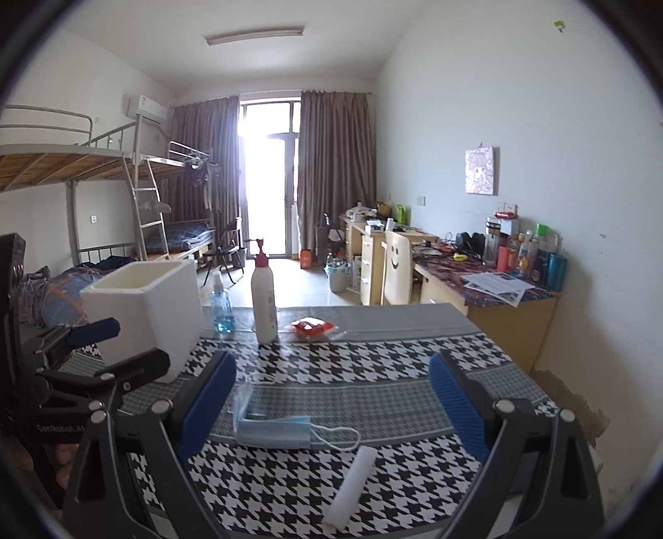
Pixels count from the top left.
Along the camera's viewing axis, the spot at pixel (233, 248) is three hundred five centimetres out.
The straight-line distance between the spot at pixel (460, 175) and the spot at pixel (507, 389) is one hundred sixty-one centimetres.
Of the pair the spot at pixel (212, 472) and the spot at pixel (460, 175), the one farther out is the spot at pixel (460, 175).
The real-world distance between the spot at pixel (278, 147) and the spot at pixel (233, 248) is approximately one hundred seventy-eight centimetres.
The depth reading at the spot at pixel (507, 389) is thirty-two centimetres.
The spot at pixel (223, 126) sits three hundred ten centimetres from the camera.
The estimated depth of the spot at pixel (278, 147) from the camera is three hundred fifty centimetres.
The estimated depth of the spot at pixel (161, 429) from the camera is five centimetres.
